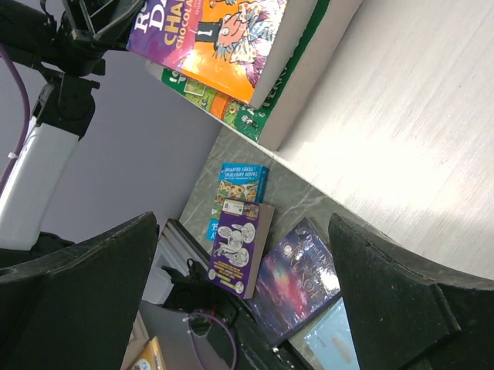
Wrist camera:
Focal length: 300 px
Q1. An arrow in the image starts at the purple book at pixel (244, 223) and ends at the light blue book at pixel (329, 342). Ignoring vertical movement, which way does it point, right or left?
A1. right

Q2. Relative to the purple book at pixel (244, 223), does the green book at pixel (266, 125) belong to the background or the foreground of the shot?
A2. the foreground

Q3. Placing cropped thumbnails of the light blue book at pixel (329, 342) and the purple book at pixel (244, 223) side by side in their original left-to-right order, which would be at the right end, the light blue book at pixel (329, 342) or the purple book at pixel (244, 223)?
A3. the light blue book

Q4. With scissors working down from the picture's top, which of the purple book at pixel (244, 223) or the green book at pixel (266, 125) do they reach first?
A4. the green book

